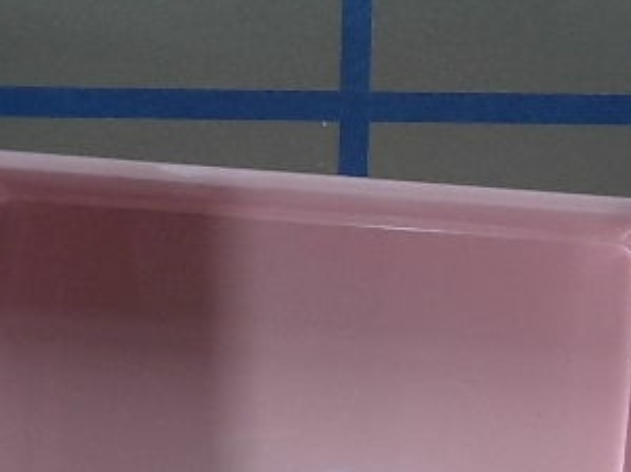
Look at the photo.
(1) Please compute the straight-line distance between the surface at (357,411) and the surface at (467,127). [inches]
Solution: 4.0 in
(2) Distance of the surface at (256,401) from the lens? [inches]
Solution: 12.9 in
(3) Distance of the surface at (467,447) from the lens? [inches]
Solution: 12.8 in
(4) How far away does the surface at (488,95) sit from the point where this was shot? [inches]
Solution: 12.8 in
(5) Tell me how far it is between the surface at (256,401) and the surface at (138,215). [inches]
Solution: 2.9 in
